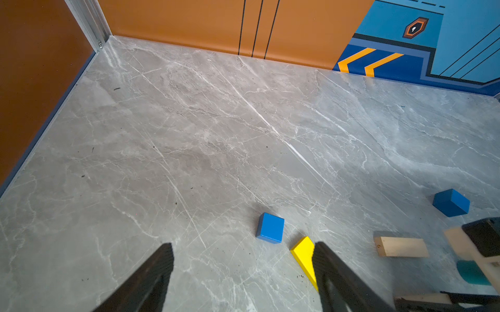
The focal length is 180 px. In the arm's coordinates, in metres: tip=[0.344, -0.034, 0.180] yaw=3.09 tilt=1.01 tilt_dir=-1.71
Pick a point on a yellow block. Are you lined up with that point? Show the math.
Yellow block: pixel (302, 250)
Going straight down, the gripper lands at: (223, 260)
Gap right in the image ≈ 0.109 m
Gap up in the image ≈ 0.011 m
Image right, in the arm's axes = (cos(yaw), sin(yaw)) = (cos(3.09), sin(3.09)) = (-0.999, 0.052)
Image up, in the arm's axes = (-sin(yaw), cos(yaw)) = (-0.052, -0.999)
Move = gap right × image right + gap up × image up = 0.109 × (-0.999, 0.052) + 0.011 × (-0.052, -0.999) = (-0.109, -0.005) m
New position = tip + move = (0.344, -0.034) + (-0.109, -0.005) = (0.235, -0.039) m
Length of the move = √((-0.109)² + (-0.005)²) = 0.109 m
Lined up (within 0.02 m)? 0.109 ≥ 0.02, so no
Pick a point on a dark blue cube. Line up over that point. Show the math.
Dark blue cube: pixel (271, 223)
Going straight down, the gripper lands at: (223, 260)
Gap right in the image ≈ 0.062 m
Gap up in the image ≈ 0.040 m
Image right, in the arm's axes = (cos(yaw), sin(yaw)) = (cos(3.09), sin(3.09)) = (-0.999, 0.052)
Image up, in the arm's axes = (-sin(yaw), cos(yaw)) = (-0.052, -0.999)
Move = gap right × image right + gap up × image up = 0.062 × (-0.999, 0.052) + 0.040 × (-0.052, -0.999) = (-0.064, -0.037) m
New position = tip + move = (0.344, -0.034) + (-0.064, -0.037) = (0.280, -0.071) m
Length of the move = √((-0.064)² + (-0.037)²) = 0.074 m
Lined up before the move (within 0.02 m)? 0.074 ≥ 0.02, so no
